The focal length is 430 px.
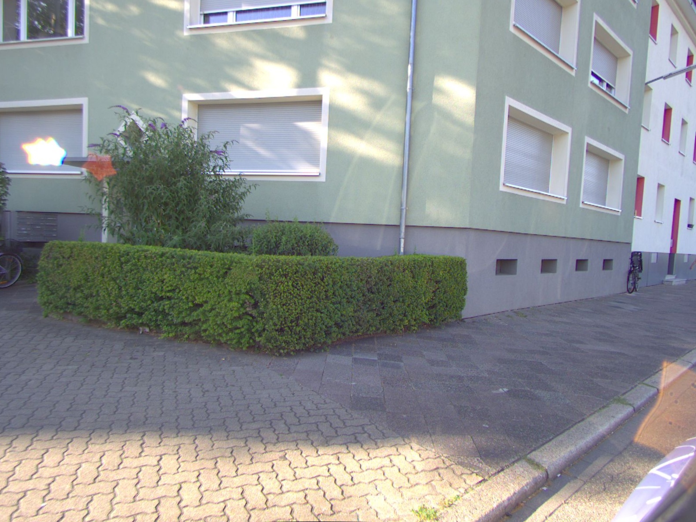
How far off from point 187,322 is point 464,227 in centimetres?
499

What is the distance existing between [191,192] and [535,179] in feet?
25.1

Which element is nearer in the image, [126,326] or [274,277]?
[274,277]

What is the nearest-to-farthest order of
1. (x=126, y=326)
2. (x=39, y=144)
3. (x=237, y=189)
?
(x=126, y=326), (x=237, y=189), (x=39, y=144)

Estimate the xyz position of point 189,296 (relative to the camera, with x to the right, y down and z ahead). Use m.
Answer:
(-1.84, 0.40, 4.91)

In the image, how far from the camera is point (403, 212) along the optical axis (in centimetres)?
783

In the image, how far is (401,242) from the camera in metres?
7.87

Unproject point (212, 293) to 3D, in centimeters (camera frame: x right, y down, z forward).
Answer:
(-154, 36, 481)

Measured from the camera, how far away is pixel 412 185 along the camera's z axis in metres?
7.92

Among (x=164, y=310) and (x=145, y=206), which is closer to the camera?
(x=164, y=310)

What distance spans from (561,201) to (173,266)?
8.87 meters

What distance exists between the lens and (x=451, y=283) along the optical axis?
713 cm

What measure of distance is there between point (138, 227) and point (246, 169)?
3.05 metres

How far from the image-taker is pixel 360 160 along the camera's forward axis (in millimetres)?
8090

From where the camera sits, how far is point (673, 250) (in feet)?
64.8

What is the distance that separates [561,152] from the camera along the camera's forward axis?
1053cm

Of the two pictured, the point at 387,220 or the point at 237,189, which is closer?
the point at 237,189

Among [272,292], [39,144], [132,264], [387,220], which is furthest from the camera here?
[39,144]

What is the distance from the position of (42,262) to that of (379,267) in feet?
14.8

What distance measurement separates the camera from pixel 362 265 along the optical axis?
5.63 metres

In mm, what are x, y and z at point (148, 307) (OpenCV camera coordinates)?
(-2423, 543, 5094)

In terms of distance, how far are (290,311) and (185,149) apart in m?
3.36

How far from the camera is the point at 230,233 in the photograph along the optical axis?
238 inches
